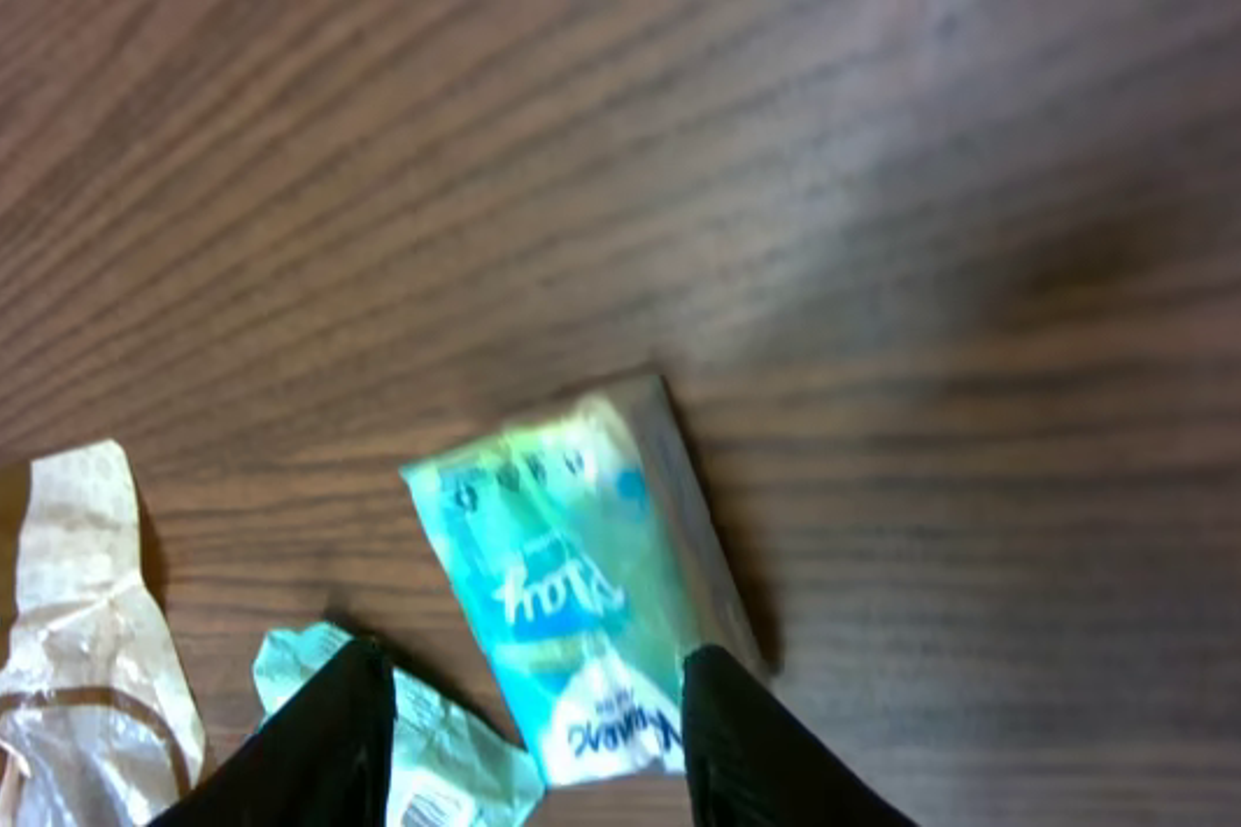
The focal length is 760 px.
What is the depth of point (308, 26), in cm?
16.8
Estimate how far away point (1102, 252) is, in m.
0.12
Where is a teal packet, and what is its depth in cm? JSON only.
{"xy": [557, 504], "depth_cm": 13.9}
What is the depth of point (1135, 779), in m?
0.13
